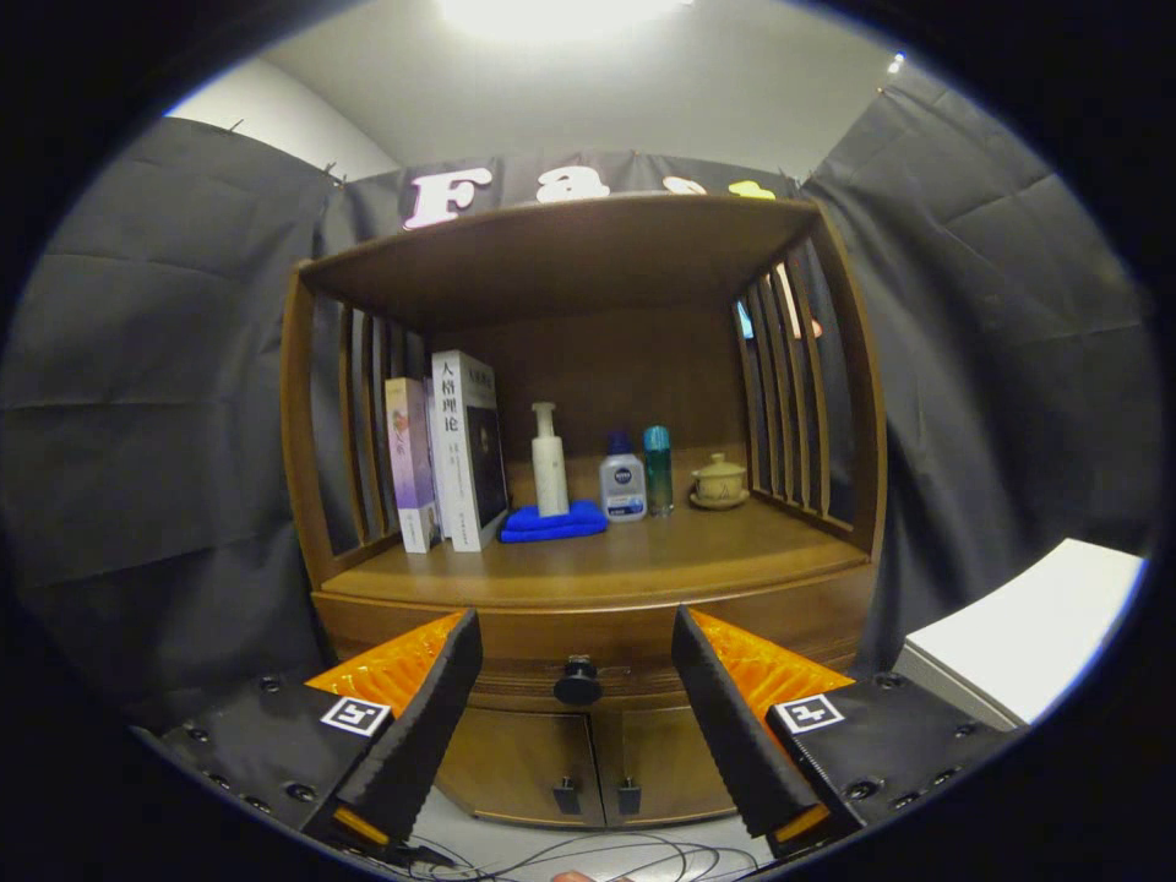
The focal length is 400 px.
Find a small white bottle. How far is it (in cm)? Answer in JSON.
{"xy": [543, 445], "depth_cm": 55.2}
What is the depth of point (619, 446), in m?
0.535
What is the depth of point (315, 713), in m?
0.055
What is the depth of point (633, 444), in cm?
64.3
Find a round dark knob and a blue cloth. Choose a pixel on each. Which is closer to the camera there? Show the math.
Round dark knob: pixel (576, 690), depth ≈ 26.6 cm
Blue cloth: pixel (527, 528), depth ≈ 48.5 cm
Compare the depths: 26.6 < 48.5
Closer: round dark knob
